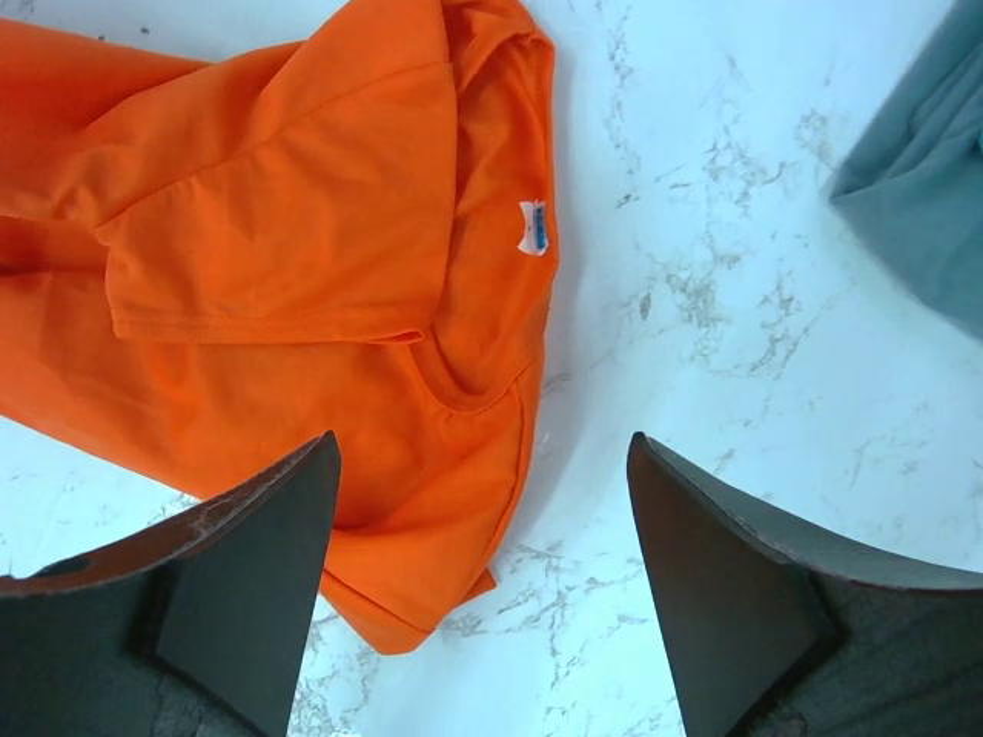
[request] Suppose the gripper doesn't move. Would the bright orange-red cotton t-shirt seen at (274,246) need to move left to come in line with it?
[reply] No
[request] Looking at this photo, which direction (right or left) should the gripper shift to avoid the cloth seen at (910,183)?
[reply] left
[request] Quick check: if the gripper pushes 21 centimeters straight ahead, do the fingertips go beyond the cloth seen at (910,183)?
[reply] Yes
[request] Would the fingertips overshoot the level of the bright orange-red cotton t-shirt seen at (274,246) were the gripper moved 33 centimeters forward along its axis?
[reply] Yes
